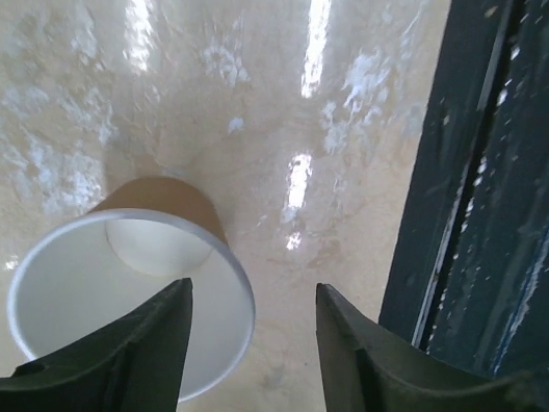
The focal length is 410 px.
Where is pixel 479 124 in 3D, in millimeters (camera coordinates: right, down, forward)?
(122, -48, 241)

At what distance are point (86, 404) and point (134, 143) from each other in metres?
0.174

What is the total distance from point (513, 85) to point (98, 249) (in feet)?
0.792

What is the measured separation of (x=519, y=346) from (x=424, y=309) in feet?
0.287

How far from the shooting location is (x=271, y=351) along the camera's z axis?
279mm

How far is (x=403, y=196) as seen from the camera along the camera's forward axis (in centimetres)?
25.0

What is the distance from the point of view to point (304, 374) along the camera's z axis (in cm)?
29.1

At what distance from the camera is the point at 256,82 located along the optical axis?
0.214 meters

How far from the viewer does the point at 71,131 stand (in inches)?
8.26

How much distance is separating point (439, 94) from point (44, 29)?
20.6 centimetres

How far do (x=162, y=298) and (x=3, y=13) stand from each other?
162 millimetres

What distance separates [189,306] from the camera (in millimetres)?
139

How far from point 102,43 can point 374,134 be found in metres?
0.150

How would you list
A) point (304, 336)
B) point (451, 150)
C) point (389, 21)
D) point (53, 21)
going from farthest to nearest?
point (304, 336) > point (451, 150) > point (389, 21) > point (53, 21)

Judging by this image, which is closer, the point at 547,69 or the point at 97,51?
the point at 97,51

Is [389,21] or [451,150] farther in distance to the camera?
[451,150]

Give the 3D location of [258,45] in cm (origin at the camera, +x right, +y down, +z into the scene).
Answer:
(-0.8, -8.1, 20.8)

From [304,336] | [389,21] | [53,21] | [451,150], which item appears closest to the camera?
[53,21]

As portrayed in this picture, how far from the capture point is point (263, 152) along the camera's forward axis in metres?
0.228

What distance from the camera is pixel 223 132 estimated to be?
22.1 cm

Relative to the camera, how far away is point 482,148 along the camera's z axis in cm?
24.4

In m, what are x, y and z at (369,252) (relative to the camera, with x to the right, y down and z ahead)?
(0.062, 0.030, 0.262)

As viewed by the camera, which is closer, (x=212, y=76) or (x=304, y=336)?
(x=212, y=76)
